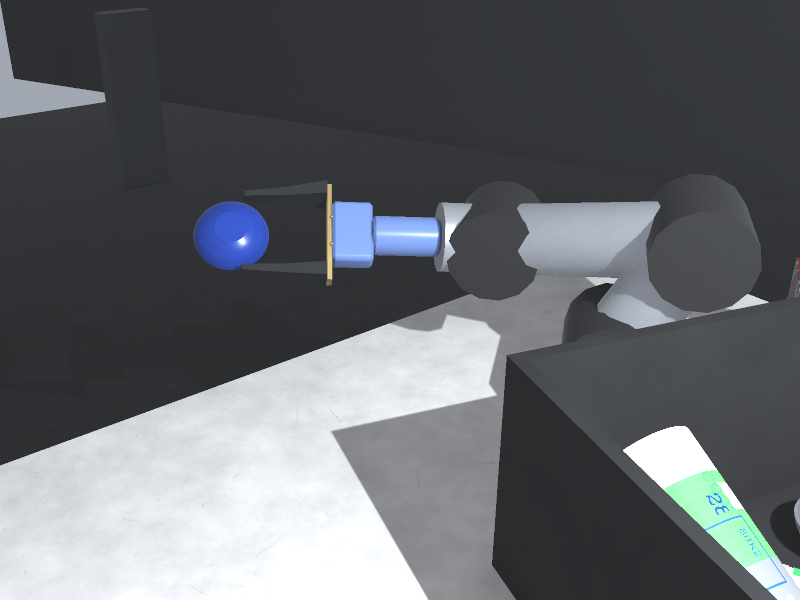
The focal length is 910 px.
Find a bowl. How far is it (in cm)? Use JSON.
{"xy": [231, 235], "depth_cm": 101.4}
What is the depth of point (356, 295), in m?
2.791
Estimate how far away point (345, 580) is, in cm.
81.3
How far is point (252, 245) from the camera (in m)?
1.020
